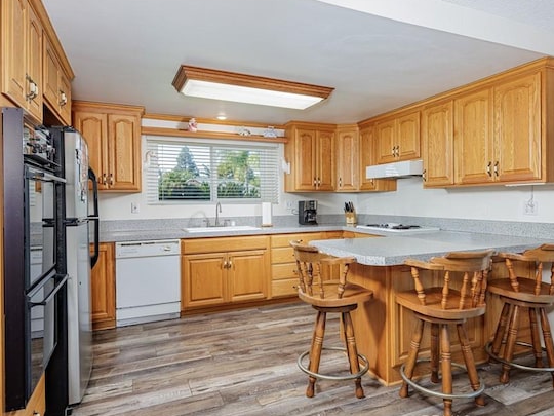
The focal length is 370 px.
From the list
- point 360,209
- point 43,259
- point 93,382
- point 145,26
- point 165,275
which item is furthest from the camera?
point 360,209

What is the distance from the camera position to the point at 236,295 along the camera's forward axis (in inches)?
158

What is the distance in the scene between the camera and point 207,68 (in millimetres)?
2692

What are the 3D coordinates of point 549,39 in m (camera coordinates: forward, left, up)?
(2.46, -1.86, 1.15)

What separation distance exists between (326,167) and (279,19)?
2.88m

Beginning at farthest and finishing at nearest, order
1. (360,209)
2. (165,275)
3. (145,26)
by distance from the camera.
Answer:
(360,209), (165,275), (145,26)

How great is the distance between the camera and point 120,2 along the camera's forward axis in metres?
1.83

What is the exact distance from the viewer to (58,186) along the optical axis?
1.99 meters

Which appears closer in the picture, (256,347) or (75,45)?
(75,45)

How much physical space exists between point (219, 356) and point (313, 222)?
2.38m

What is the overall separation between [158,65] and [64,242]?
139 centimetres

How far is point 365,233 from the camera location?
4.03m

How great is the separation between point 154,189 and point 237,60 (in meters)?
2.26

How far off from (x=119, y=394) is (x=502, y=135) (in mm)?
3315

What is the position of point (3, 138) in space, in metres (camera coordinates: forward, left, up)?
(1.38, 1.00, 0.26)

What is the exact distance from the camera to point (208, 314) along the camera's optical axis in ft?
12.8

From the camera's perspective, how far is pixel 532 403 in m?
2.10

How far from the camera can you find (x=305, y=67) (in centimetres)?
268

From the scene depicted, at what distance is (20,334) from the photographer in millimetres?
1402

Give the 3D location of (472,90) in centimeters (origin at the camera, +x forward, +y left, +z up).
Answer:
(309, -167, 100)

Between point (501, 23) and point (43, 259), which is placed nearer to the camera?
point (43, 259)

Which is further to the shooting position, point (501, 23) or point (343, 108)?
point (343, 108)

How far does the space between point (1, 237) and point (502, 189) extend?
11.4 feet
